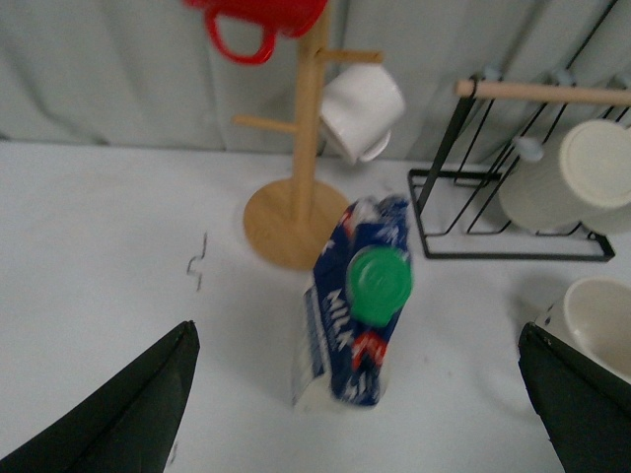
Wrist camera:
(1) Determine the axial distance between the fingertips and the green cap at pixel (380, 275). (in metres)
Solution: Looks like 0.073 metres.
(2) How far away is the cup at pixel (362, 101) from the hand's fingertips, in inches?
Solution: The gap is 10.7 inches.
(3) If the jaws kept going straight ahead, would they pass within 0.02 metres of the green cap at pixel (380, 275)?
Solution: No.
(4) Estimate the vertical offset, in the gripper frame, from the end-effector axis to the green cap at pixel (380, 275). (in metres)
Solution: Go 0.035 metres down.
